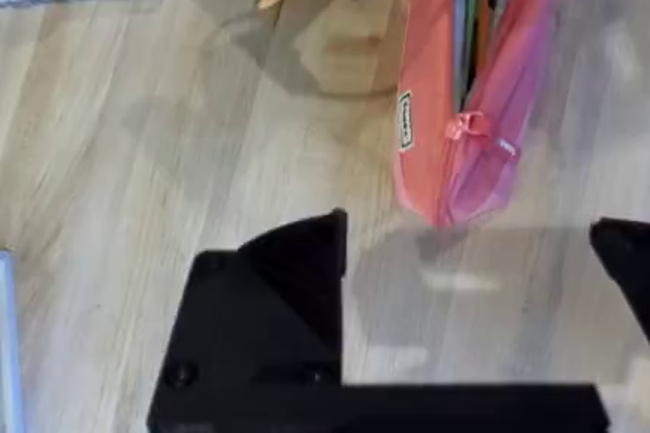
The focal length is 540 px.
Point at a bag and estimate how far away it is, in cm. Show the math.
Pixel: (459, 147)
Endpoints: (402, 66), (543, 78)
Apparent size = sqrt((543 - 402)**2 + (78 - 66)**2) = 142 px
Real size ~ 8.8 cm
Depth = focal length * real size / apparent size = 540 * 8.8 / 142 = 33.5 cm
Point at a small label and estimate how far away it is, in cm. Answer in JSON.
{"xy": [405, 132], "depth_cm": 34.8}
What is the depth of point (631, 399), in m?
0.337
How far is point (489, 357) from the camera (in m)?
0.361
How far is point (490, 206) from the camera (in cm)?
35.9
